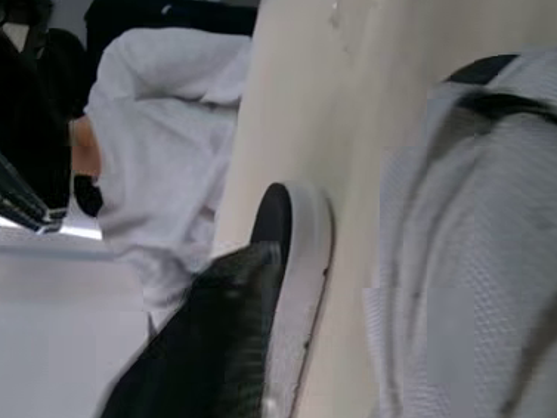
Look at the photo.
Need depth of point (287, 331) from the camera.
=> Estimated at 33.4 cm.
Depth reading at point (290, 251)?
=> Looks like 32.5 cm.
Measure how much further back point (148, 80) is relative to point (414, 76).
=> Around 88.0 cm deeper.
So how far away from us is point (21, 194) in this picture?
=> Its depth is about 15.9 cm.
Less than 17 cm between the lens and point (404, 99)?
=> nope
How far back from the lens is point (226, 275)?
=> It's 8.4 cm away.
